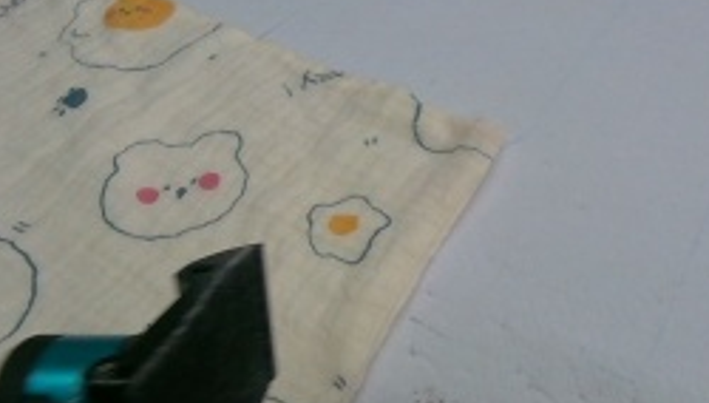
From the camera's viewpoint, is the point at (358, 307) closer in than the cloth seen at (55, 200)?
Yep.
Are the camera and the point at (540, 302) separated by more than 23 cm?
Nope.
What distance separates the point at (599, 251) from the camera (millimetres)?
190
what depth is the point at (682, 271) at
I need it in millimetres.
181
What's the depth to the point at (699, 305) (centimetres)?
17.1
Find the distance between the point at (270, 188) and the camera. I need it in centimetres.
22.4
